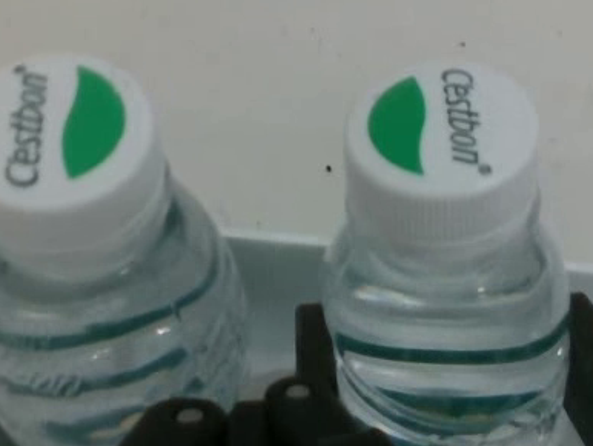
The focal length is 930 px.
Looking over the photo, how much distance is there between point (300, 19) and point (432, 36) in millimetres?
56

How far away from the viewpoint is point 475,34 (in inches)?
15.41

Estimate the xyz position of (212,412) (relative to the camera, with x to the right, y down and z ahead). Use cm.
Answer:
(-1.3, 2.9, 13.9)

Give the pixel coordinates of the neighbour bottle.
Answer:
[86, 314]

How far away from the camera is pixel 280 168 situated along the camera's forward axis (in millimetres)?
353

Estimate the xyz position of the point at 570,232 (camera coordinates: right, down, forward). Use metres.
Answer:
(0.099, 0.004, 0.338)

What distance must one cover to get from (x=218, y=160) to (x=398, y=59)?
0.089m

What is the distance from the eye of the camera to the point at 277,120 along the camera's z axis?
0.365 metres

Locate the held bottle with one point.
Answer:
(447,314)

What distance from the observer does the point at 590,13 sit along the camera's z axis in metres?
0.400

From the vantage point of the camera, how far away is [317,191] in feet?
1.141

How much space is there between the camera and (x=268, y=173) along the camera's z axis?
0.352 meters

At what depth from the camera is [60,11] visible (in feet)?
1.294

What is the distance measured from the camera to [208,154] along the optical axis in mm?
355

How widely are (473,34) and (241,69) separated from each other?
0.323 feet

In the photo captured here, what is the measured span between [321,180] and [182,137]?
0.188ft
